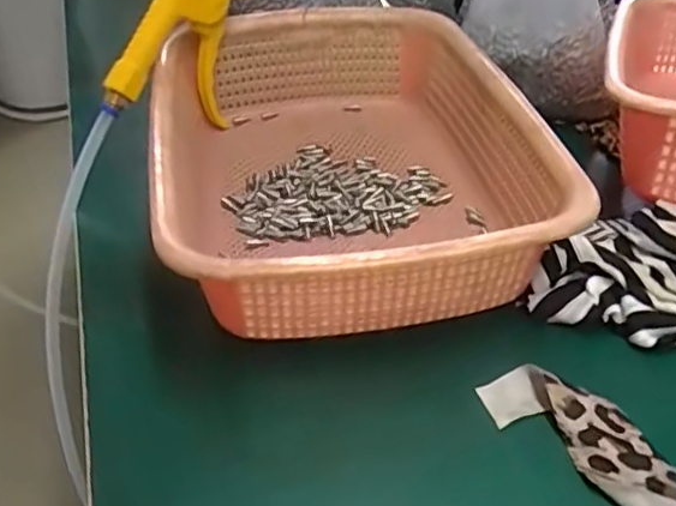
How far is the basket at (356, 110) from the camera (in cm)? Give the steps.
Edge pixels: (149, 194), (598, 194)
Real size ≈ 28.3 cm
Size in pixels = 598 − 149 = 449 px
Focal length ≈ 680 px
Distance from the camera = focal length × real size ÷ size in pixels = 680 × 28.3 ÷ 449 = 42.9 cm
